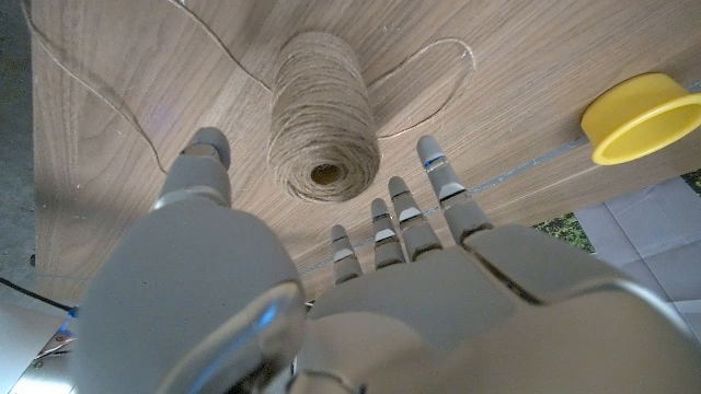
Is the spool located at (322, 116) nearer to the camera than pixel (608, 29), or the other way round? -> the spool located at (322, 116)
